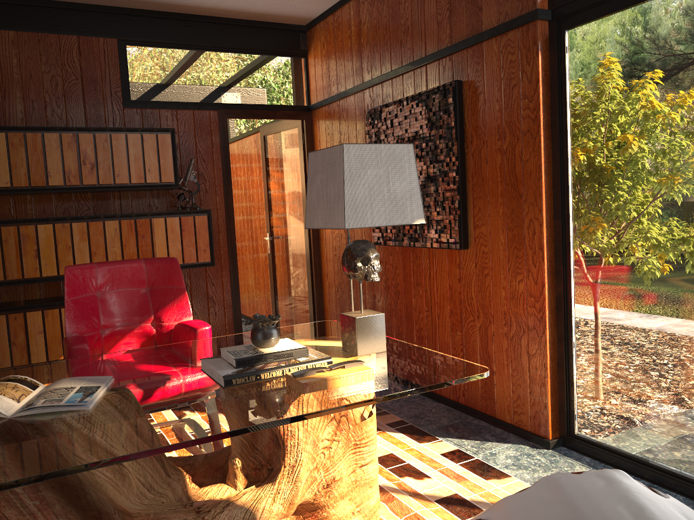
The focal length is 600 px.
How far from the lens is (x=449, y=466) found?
2650 millimetres

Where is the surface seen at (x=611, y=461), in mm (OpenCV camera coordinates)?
(1128, 859, 2562)

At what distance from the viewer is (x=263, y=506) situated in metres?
1.92

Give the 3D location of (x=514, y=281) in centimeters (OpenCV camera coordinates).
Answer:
(80, 10, 289)

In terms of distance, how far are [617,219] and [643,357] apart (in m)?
0.56

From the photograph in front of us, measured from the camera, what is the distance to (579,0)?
249 centimetres

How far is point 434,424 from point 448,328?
1.78 feet

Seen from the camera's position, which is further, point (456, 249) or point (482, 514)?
point (456, 249)

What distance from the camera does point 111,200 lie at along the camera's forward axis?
4.06 m

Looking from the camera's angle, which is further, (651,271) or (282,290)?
(282,290)

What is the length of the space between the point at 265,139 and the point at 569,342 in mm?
3341

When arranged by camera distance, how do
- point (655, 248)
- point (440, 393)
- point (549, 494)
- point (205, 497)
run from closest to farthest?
point (549, 494) < point (205, 497) < point (655, 248) < point (440, 393)

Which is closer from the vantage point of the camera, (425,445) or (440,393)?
(425,445)

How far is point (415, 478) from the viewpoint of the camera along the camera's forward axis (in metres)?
2.55

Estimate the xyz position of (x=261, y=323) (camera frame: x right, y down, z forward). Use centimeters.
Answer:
(-28, 21, 199)

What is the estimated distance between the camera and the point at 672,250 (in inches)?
88.6

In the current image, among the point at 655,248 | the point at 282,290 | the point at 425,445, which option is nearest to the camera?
the point at 655,248

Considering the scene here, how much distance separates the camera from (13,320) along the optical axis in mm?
3537

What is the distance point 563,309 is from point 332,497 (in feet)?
4.45

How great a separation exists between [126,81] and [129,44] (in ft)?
0.83

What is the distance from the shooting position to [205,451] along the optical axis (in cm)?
289

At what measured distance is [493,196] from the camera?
2.96 meters

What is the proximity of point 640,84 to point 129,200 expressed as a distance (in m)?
3.19
